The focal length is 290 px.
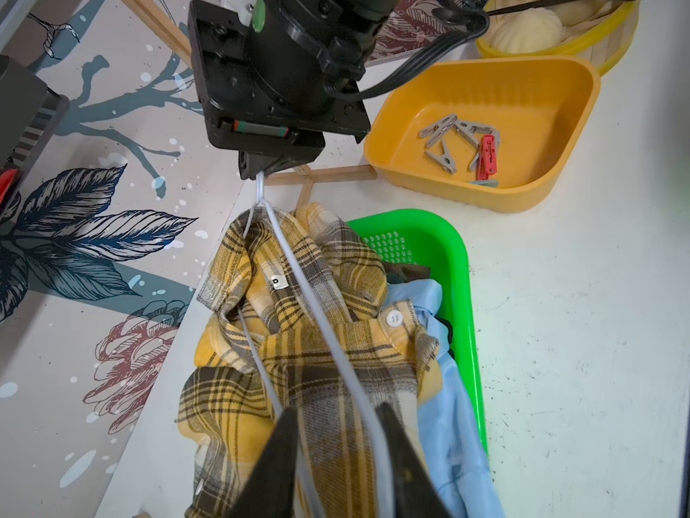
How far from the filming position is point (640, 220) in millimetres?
293

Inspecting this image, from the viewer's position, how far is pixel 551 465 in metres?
0.265

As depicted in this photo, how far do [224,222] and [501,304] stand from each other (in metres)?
0.605

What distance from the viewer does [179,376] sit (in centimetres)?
55.1

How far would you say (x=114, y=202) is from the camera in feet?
1.737

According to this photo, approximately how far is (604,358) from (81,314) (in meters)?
0.757

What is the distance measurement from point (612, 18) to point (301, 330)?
1.414 ft

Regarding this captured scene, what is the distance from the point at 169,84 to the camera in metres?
0.572

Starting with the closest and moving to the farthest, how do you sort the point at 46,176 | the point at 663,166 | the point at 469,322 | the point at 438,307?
the point at 469,322
the point at 438,307
the point at 663,166
the point at 46,176

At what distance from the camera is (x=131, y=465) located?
53.4 cm

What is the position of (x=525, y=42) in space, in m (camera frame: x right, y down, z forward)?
(0.214, -0.241, 0.350)

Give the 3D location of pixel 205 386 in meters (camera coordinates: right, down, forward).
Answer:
(-0.143, 0.122, 0.293)

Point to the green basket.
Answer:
(463,268)

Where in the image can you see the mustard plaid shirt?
[303, 372]

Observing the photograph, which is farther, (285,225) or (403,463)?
(285,225)

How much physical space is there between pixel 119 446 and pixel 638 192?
3.007ft

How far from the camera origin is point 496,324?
1.055 ft

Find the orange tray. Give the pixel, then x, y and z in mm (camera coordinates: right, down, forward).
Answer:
(514, 197), at (173, -59, 305)

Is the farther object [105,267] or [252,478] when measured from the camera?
[105,267]

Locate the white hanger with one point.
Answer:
(325,322)

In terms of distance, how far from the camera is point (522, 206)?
32.9 centimetres
